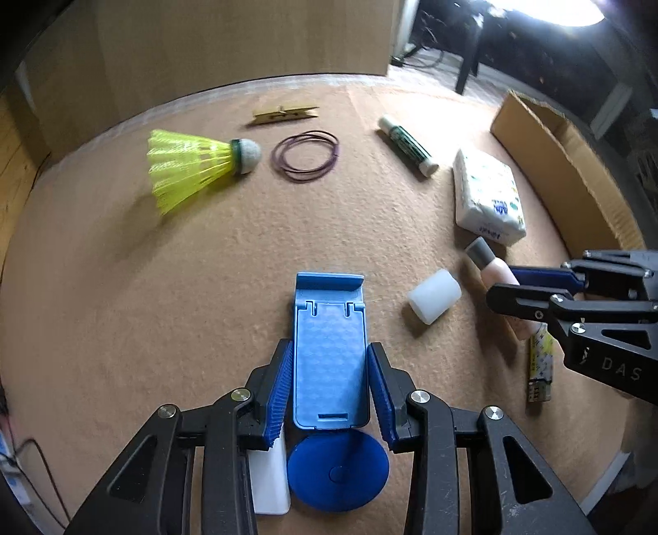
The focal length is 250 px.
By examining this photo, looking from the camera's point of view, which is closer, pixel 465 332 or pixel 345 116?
pixel 465 332

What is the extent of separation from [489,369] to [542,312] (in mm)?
54

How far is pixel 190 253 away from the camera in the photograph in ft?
0.474

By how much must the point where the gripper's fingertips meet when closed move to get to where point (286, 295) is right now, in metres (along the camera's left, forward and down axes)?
(0.024, 0.008, -0.026)

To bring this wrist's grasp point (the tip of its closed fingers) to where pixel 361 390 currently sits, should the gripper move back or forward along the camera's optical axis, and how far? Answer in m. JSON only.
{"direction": "back", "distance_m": 0.023}

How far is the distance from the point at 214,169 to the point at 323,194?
0.077m

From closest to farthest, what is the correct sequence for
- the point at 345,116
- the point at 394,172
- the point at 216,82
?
the point at 394,172, the point at 345,116, the point at 216,82

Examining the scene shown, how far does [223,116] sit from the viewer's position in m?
0.200

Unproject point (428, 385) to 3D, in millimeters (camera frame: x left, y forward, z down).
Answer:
(-55, 125, 59)

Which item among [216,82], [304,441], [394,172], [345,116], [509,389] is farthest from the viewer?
[216,82]

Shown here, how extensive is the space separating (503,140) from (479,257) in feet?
0.674

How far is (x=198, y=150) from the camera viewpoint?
12.9 centimetres

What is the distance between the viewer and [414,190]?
17.3 cm

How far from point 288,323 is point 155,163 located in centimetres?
12.3

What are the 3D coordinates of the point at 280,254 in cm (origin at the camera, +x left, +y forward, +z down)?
(3.0, 14.8, -1.6)

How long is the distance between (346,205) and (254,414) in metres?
0.135

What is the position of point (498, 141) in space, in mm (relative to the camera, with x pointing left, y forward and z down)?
(-202, 219, -166)

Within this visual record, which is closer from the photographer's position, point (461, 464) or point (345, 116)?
point (461, 464)

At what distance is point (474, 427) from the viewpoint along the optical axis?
62 millimetres

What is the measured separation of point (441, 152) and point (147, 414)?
0.993 feet

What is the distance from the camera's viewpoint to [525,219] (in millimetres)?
175

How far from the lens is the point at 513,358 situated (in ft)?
0.430

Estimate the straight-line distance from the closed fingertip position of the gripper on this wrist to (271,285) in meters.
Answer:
0.047

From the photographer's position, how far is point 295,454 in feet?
0.320

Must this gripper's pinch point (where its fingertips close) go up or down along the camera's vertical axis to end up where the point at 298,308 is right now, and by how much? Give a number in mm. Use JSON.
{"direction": "up", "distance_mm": 21}

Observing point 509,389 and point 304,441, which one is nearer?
point 304,441

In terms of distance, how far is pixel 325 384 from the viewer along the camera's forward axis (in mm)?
107
